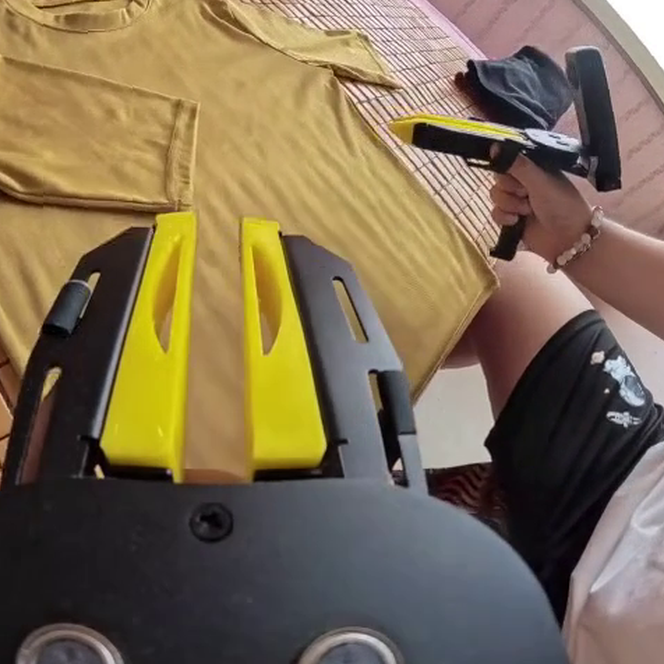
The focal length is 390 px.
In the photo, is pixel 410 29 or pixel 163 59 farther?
pixel 410 29

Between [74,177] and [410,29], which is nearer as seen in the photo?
[74,177]

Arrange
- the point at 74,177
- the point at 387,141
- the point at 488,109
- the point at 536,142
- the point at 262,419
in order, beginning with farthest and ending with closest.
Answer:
the point at 488,109
the point at 387,141
the point at 536,142
the point at 74,177
the point at 262,419

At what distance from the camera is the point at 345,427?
0.08 metres

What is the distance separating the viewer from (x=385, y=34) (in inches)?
26.25

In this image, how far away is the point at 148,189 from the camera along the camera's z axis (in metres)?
0.28

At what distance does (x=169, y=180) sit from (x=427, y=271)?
29.4 cm

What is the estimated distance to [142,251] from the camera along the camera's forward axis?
0.299 feet

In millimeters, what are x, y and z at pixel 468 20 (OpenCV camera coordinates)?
(694, -1269, 1335)

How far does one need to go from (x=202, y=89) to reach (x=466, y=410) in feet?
3.85

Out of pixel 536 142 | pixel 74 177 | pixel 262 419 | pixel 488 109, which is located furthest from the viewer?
pixel 488 109

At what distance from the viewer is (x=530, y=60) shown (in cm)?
80.0

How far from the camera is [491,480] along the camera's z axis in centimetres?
51.4

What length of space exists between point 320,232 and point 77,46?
322 millimetres

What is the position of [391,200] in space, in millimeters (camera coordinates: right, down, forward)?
(74, -150, 450)

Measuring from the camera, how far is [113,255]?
8.8cm

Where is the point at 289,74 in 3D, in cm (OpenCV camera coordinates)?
(-4.2, -32.3, 42.7)

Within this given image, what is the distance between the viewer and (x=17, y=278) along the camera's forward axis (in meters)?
0.20

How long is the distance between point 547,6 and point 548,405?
166.0 cm

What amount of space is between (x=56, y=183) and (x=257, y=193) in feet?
0.59

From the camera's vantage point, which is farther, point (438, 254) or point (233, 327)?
point (438, 254)

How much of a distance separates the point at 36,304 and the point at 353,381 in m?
0.23

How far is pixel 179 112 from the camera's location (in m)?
0.32
